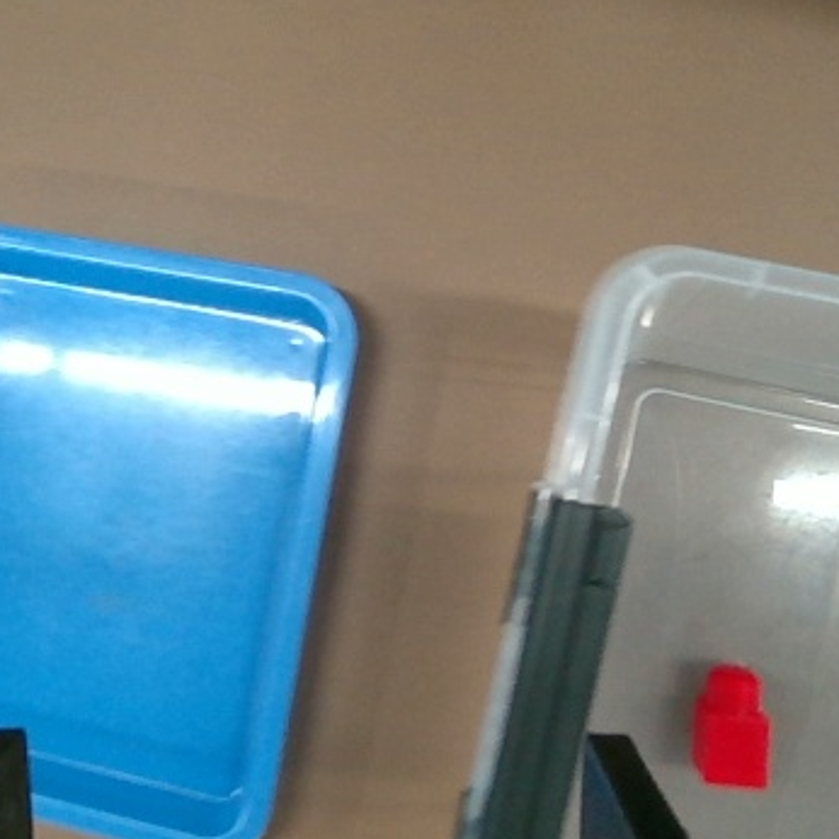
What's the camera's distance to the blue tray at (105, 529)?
Approx. 0.557 m
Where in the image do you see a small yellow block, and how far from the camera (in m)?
Not visible
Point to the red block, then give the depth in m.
(731, 721), 0.464 m
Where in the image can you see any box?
(648, 314)
